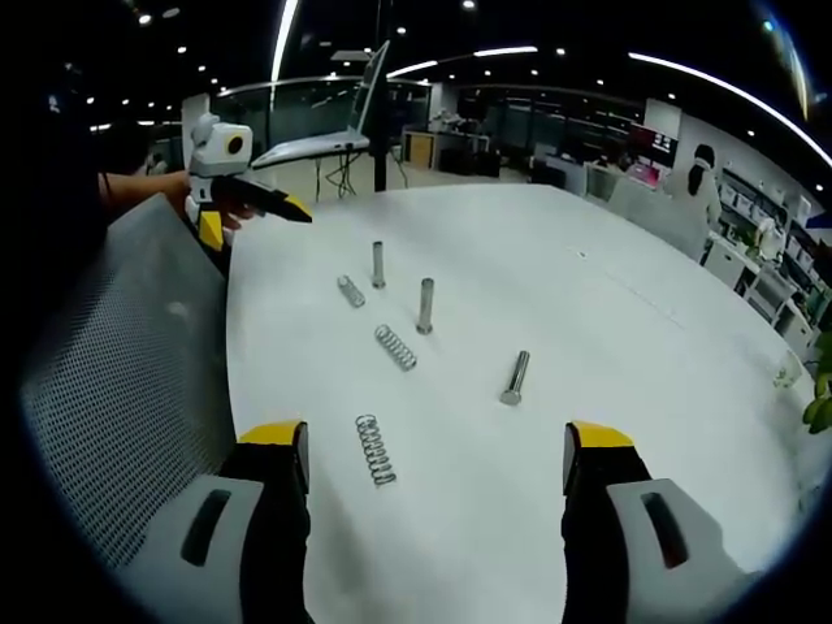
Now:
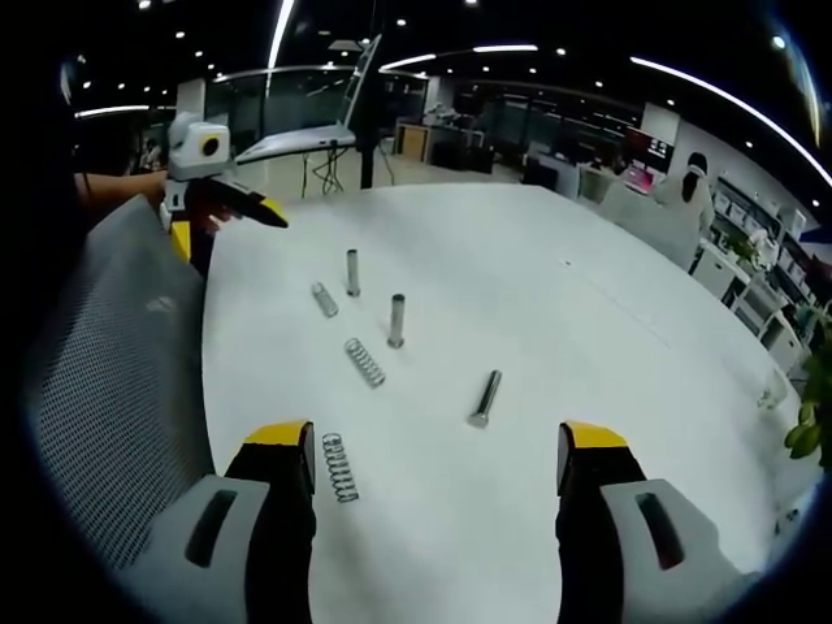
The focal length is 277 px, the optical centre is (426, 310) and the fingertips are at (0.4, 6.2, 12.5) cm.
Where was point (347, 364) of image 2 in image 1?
[378, 349]
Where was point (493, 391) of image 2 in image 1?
[523, 370]
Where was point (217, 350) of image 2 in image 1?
[244, 343]
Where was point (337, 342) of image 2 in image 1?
[366, 329]
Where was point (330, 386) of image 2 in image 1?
[362, 371]
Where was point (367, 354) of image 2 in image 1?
[397, 339]
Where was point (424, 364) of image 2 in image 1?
[453, 349]
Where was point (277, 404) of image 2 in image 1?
[307, 393]
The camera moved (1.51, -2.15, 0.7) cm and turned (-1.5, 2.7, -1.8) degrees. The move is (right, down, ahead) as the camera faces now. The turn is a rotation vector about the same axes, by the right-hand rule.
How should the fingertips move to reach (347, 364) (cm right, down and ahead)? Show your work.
In image 1: (378, 349)
Lens distortion: too large to triangulate
Depth ≈ 24.9 cm
Right of the camera ≈ -7.4 cm
Down from the camera ≈ 5.1 cm
From the fingertips = (right, down, depth) - fingertips = (-7.4, 5.1, 24.9) - (0.4, 6.2, 12.5) = (-7.8, -1.1, 12.4) cm
Would the fingertips close on that exact spot? no
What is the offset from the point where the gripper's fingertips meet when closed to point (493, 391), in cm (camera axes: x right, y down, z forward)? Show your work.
In image 1: (523, 370)
Lens distortion: small
Without the rotation = (523, 370) rotated by (1.5, -2.7, 1.8) degrees = (506, 364)
Disparity in y = 364 - 391 = -27 px
Pixels from centre = 364 - 310 = 54 px
Depth = (focal length · move down - pixels from centre · move ahead) / disparity = (277 · (-2.15) - 54 · 0.7) / (-27) = (-595.55 - 37.8) / (-27) = -633.35 / (-27) = 23.5 cm
Right of the camera ≈ 6.0 cm
Down from the camera ≈ 7.3 cm
From the fingertips = (right, down, depth) - fingertips = (6.0, 7.3, 23.5) - (0.4, 6.2, 12.5) = (5.6, 1.1, 11.0) cm
Would the fingertips close on that exact spot? no
